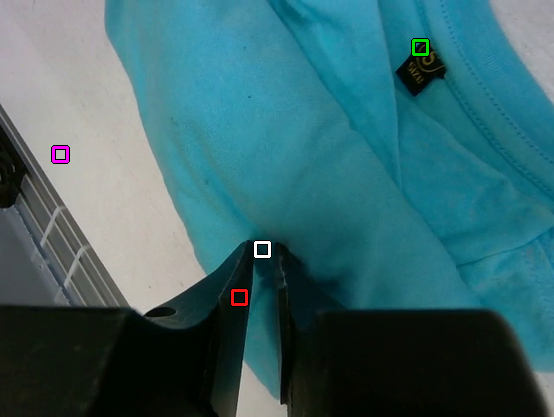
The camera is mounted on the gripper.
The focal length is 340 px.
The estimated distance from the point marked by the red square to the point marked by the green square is 120 millimetres.
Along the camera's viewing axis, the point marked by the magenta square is 299 millimetres out.
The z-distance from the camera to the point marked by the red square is 105 millimetres.
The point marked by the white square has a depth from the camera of 150 millimetres.
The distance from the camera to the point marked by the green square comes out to 136 millimetres.
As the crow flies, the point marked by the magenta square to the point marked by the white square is 248 millimetres.
